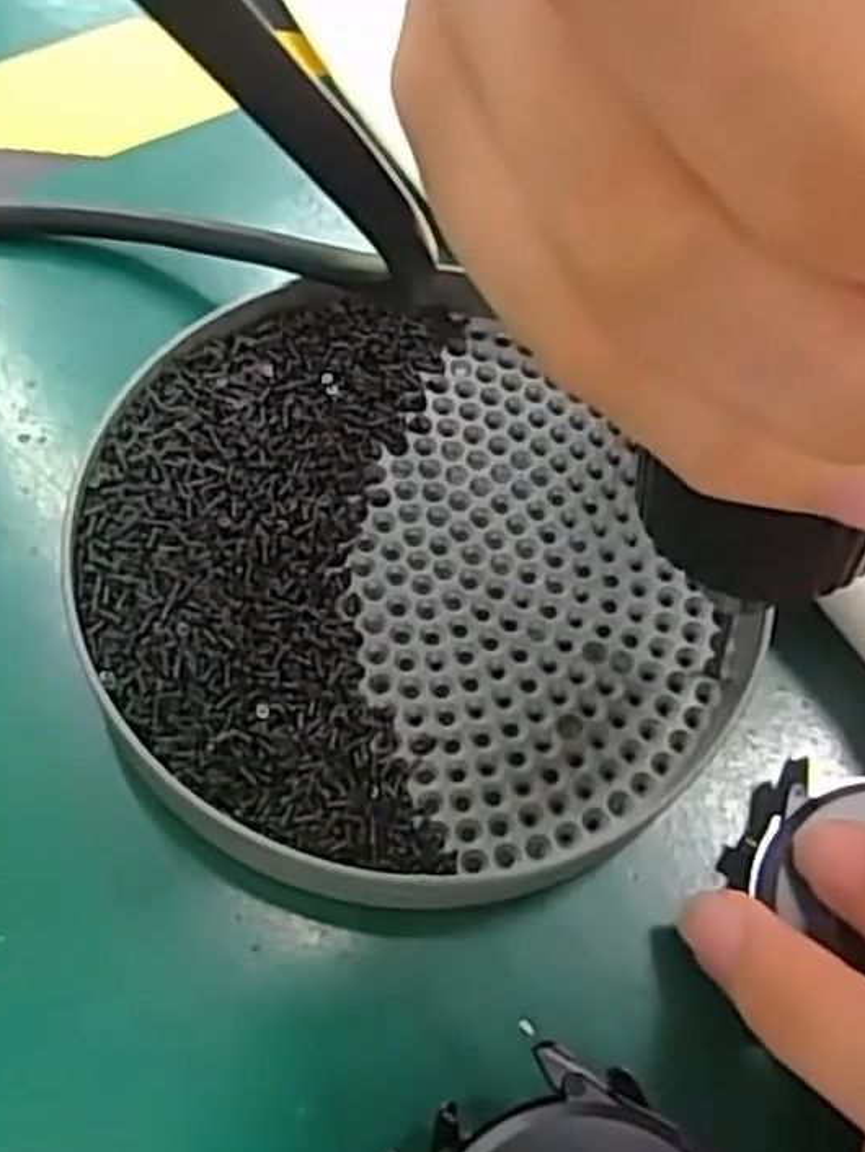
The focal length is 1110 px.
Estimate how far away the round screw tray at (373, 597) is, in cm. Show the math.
Edge pixels: (141, 369), (624, 848)
True size ~ 11.6 cm
Apparent size = sqrt((624 - 141)**2 + (848 - 369)**2) = 680 px
Distance = focal length * true size / apparent size = 1110 * 11.6 / 680 = 18.9 cm
